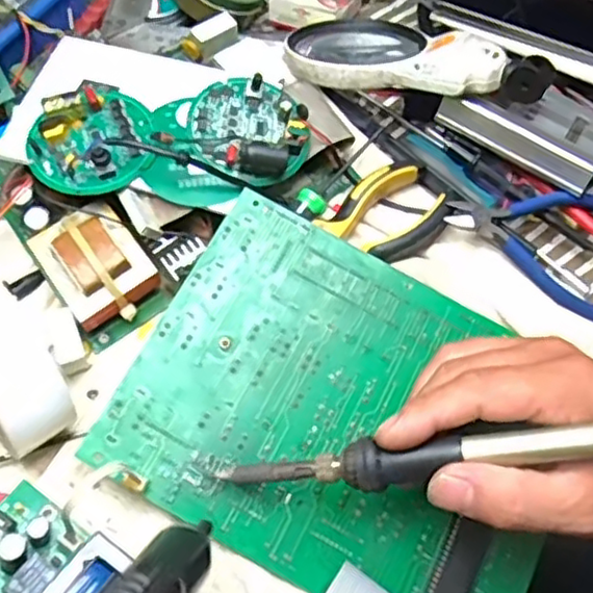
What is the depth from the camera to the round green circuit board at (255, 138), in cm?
40.8
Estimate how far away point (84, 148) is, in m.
0.38
